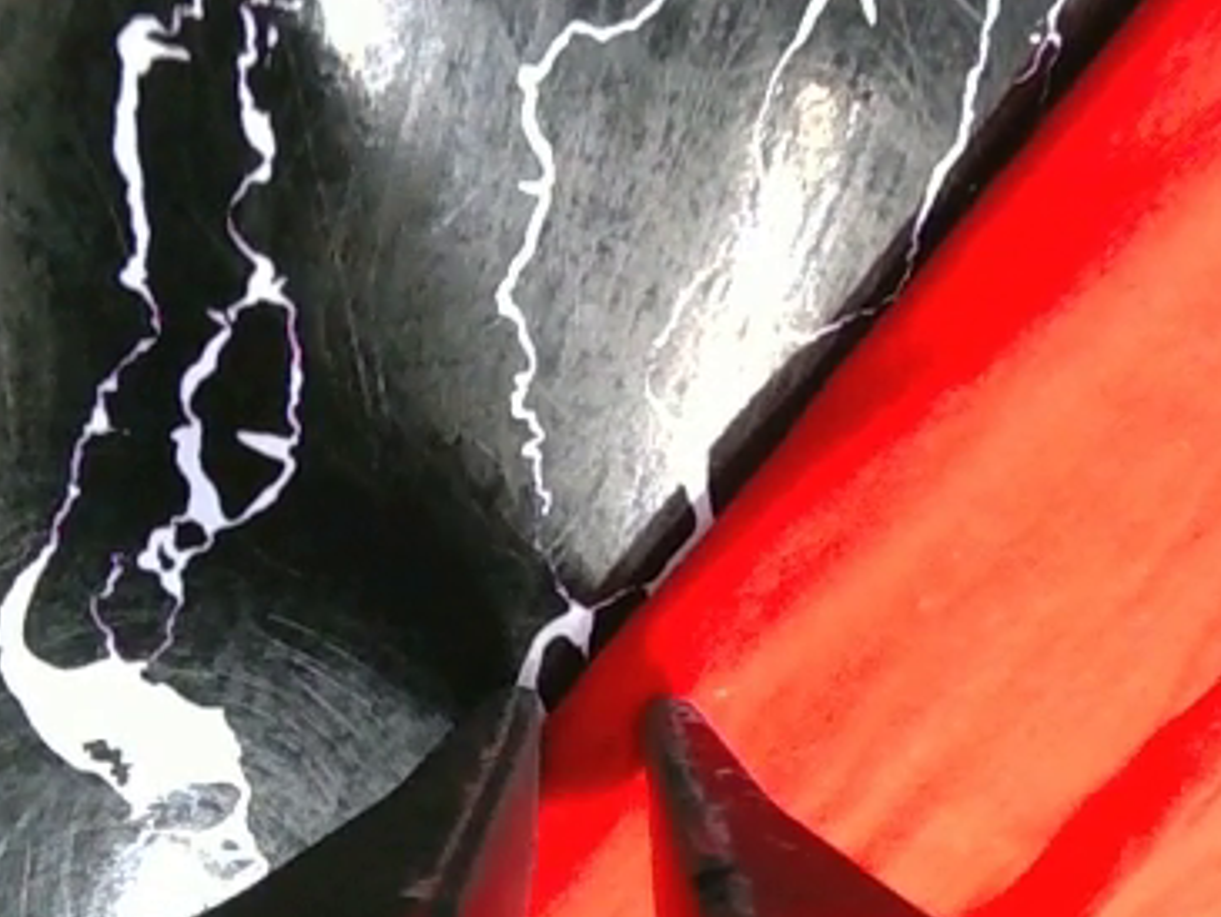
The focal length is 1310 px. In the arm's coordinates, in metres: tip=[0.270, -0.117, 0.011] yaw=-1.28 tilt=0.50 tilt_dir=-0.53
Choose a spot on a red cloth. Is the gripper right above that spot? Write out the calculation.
Red cloth: pixel (1189, 594)
Going straight down, the gripper lands at: (573, 722)
Gap right in the image: about 0.089 m
Gap up in the image: about 0.000 m
Image right, in the arm's axes = (cos(yaw), sin(yaw)) = (cos(-1.28), sin(-1.28)) = (0.287, -0.958)
Image up, in the arm's axes = (-sin(yaw), cos(yaw)) = (0.958, 0.287)
Move = gap right * image right + gap up * image up = 0.089 * (0.287, -0.958) + 0.000 * (0.958, 0.287) = (0.026, -0.085) m
Goal = tip + move = (0.270, -0.117) + (0.026, -0.085) = (0.296, -0.202) m
Length of the move = sqrt(0.026^2 + (-0.085)^2) = 0.089 m
Lined up (within 0.02 m)? 0.089 >= 0.02, so no
